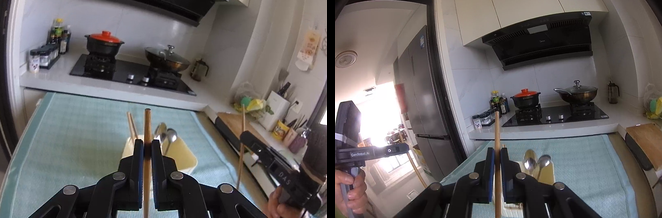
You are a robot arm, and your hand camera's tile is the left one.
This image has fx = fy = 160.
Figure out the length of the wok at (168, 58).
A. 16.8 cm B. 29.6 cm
B
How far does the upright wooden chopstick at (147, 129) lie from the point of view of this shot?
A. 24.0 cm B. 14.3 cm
B
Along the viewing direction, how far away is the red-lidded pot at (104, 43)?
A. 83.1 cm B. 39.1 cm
A
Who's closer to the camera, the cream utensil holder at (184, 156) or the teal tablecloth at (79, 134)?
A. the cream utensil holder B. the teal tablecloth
A
